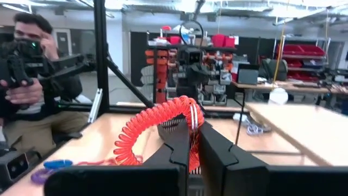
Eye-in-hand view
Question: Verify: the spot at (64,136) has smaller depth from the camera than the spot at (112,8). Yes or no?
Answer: Yes

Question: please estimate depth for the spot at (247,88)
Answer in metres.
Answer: 2.13

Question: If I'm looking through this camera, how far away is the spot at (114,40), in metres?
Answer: 4.18

